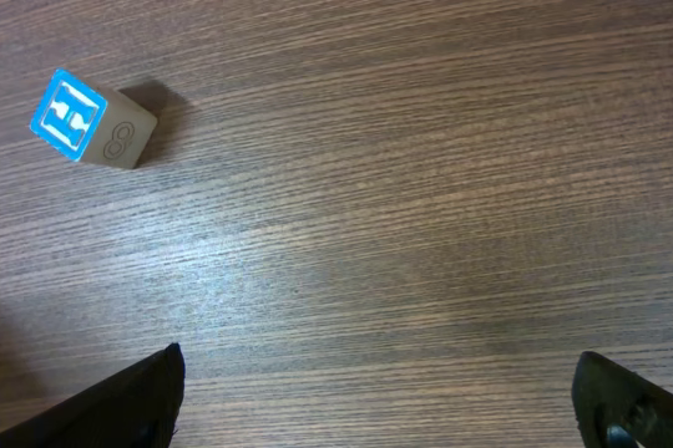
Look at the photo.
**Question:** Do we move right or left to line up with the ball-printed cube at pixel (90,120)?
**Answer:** left

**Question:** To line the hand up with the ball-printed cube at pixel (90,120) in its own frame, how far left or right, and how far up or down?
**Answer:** left 125 millimetres and up 40 millimetres

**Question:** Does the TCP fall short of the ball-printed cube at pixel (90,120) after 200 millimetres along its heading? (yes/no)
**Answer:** no

